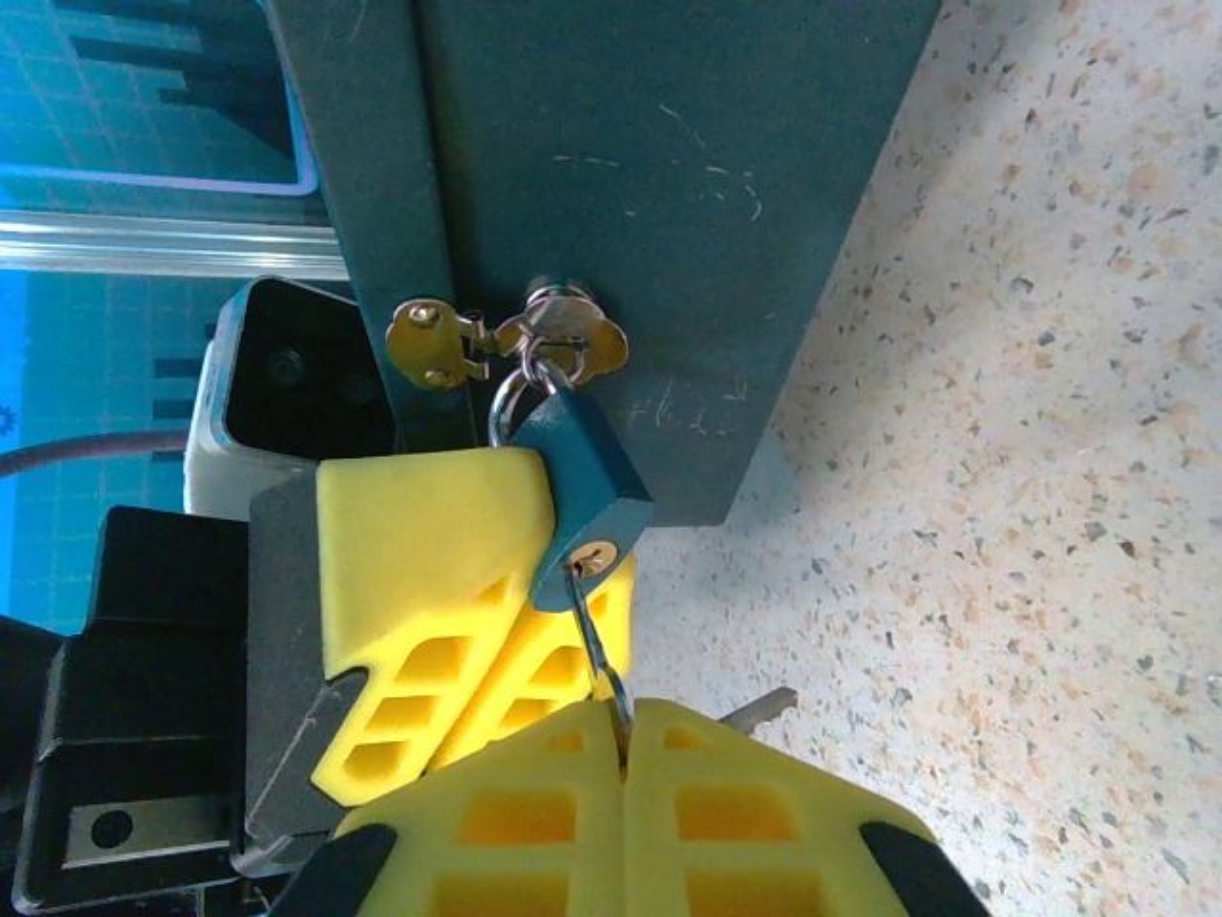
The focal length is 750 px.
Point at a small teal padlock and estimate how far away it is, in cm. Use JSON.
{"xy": [604, 505], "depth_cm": 9.8}
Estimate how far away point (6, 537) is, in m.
0.66
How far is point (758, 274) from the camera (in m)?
0.11
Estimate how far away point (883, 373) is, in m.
0.16
